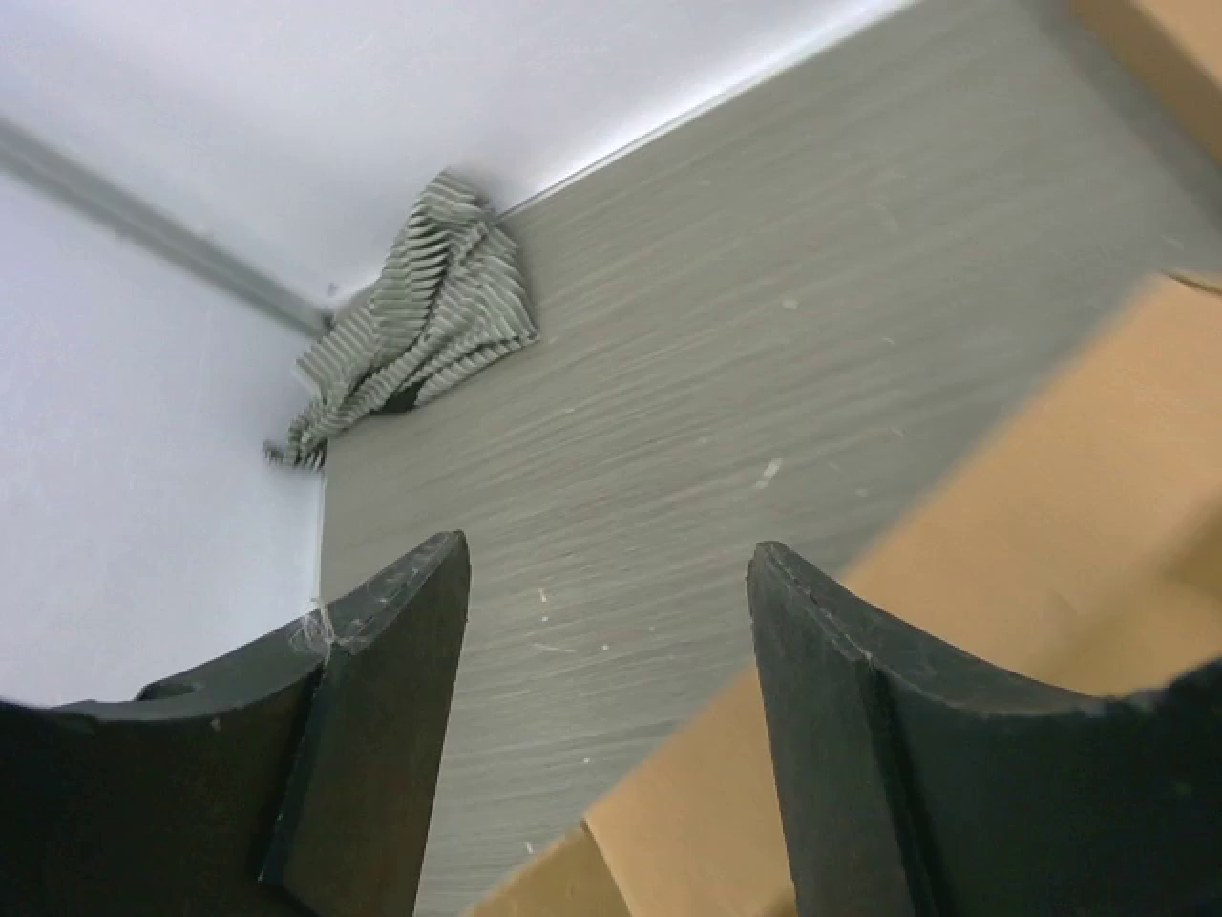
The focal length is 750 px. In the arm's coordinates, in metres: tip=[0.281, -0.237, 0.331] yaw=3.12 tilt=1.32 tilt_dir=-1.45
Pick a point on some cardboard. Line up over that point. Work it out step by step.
Cardboard: pixel (1169, 39)
Going straight down, the gripper lands at: (890, 696)
Offset right in the picture: about 0.194 m
Offset up in the picture: about 0.314 m
Picture right, in the arm's axes = (cos(yaw), sin(yaw)) = (cos(3.12), sin(3.12)) = (-1.000, 0.022)
Picture up, in the arm's axes = (-sin(yaw), cos(yaw)) = (-0.022, -1.000)
Move = offset right * picture right + offset up * picture up = 0.194 * (-1.000, 0.022) + 0.314 * (-0.022, -1.000) = (-0.201, -0.310) m
Goal = tip + move = (0.281, -0.237) + (-0.201, -0.310) = (0.080, -0.547) m
Length of the move = sqrt((-0.201)^2 + (-0.310)^2) = 0.369 m
Lined up already (within 0.02 m)? 0.369 >= 0.02, so no
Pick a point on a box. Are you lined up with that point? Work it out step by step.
Box: pixel (1062, 558)
Going straight down, the gripper lands at: (890, 696)
Offset right in the picture: about 0.087 m
Offset up in the picture: about 0.023 m
Picture right, in the arm's axes = (cos(yaw), sin(yaw)) = (cos(3.12), sin(3.12)) = (-1.000, 0.022)
Picture up, in the arm's axes = (-sin(yaw), cos(yaw)) = (-0.022, -1.000)
Move = offset right * picture right + offset up * picture up = 0.087 * (-1.000, 0.022) + 0.023 * (-0.022, -1.000) = (-0.088, -0.021) m
Goal = tip + move = (0.281, -0.237) + (-0.088, -0.021) = (0.193, -0.258) m
Length of the move = sqrt((-0.088)^2 + (-0.021)^2) = 0.090 m
Lined up (within 0.02 m)? 0.090 >= 0.02, so no
